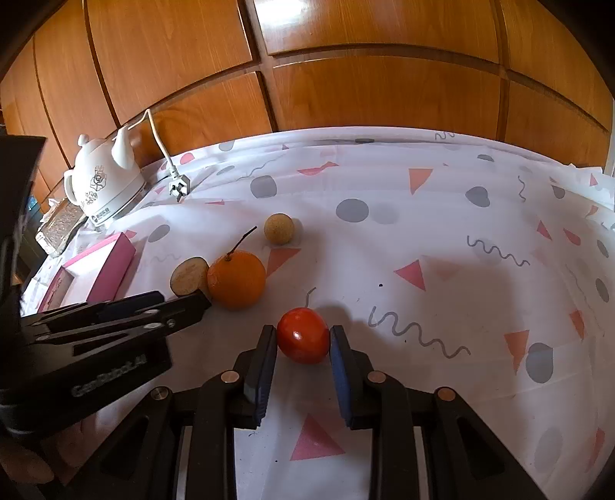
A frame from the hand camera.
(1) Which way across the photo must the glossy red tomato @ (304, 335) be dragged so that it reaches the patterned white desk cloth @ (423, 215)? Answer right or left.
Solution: Right.
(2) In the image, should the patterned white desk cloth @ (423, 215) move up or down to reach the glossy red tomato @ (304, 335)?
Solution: Down.
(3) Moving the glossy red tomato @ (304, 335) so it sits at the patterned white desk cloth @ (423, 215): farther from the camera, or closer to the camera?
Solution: Farther.
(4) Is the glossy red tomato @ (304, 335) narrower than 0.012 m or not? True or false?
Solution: False.
